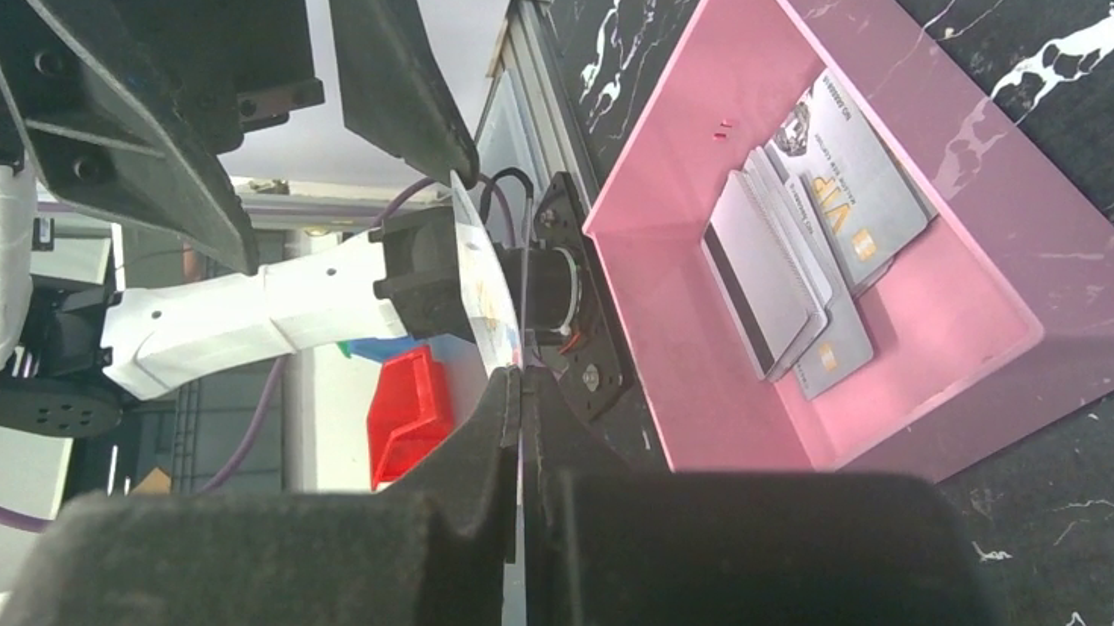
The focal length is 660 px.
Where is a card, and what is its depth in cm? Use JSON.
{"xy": [823, 149], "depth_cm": 27.2}
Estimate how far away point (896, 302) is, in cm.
24.4
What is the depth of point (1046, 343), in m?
0.138
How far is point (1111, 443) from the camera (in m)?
0.185
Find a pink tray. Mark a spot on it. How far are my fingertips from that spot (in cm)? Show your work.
Where the fingertips would meet: pixel (498, 371), depth ~ 14.9 cm
Pink tray: pixel (1020, 308), depth ~ 14.1 cm
Ahead = object depth - fingertip depth = 14.1 - 14.9 = -0.8 cm
Right of the fingertips ~ 11.3 cm
Down from the fingertips ~ -1.4 cm
Total distance = sqrt(ahead**2 + right**2 + down**2) = sqrt((-0.8)**2 + 11.3**2 + (-1.4)**2) = 11.4 cm
